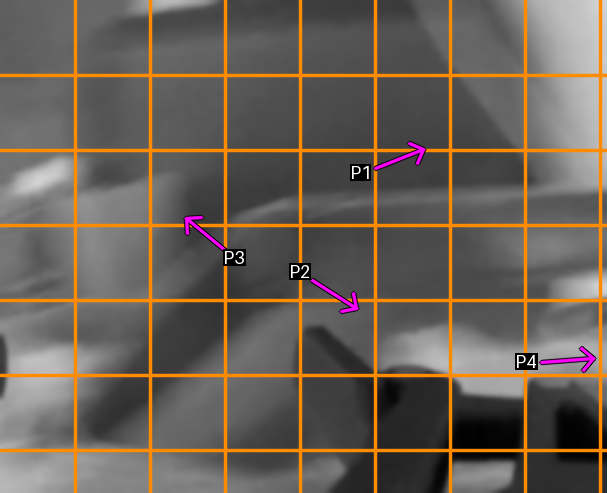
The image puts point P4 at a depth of 29.9 centimetres.
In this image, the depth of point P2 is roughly 45.2 centimetres.
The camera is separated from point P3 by 52.8 centimetres.
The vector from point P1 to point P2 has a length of 15.1 centimetres.
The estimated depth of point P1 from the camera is 52.4 centimetres.
